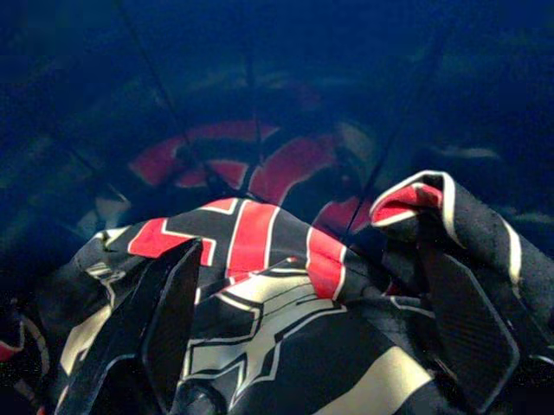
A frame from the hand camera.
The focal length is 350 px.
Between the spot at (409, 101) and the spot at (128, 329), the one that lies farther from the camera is the spot at (409, 101).
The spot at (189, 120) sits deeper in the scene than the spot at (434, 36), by 2.6 inches.
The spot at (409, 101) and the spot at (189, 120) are 3.7 inches apart.
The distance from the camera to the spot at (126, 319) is 2.9 inches.
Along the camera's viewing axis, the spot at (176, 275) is 3.4 inches out.
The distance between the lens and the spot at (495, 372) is 2.9 inches.
